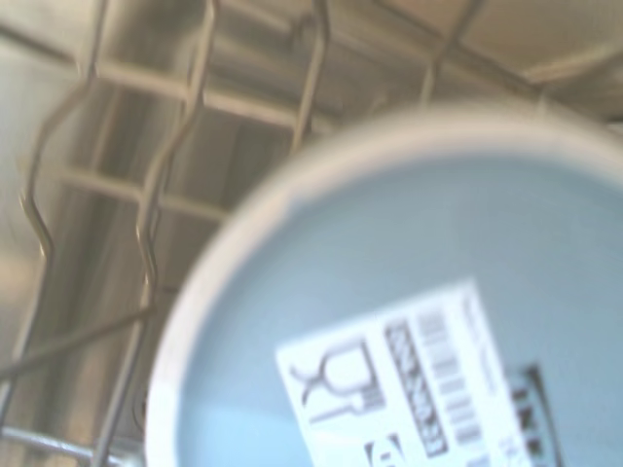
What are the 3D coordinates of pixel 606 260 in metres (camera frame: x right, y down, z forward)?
(0.034, 0.003, 0.069)

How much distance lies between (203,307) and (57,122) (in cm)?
19.6

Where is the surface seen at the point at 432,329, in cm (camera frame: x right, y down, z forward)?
(1.4, 1.1, 7.1)

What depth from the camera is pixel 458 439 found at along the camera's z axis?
0.239 ft

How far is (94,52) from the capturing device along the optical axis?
233mm

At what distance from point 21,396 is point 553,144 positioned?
252mm

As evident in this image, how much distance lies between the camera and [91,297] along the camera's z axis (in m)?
0.248

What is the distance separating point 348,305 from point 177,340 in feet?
0.068

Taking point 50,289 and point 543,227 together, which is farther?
point 50,289

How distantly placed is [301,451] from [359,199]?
0.033 m

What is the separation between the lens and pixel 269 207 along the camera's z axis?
6.7 centimetres

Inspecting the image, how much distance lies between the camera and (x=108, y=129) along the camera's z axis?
0.239 meters

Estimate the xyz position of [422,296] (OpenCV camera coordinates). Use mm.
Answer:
(12, 7, 71)

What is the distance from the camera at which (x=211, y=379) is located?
0.071m

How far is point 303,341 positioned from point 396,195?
0.021 meters

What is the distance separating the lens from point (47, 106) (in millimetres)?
232

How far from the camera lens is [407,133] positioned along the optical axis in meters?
0.065

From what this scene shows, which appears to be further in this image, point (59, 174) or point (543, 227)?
point (59, 174)

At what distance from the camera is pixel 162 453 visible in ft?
0.232

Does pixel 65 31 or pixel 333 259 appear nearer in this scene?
pixel 333 259
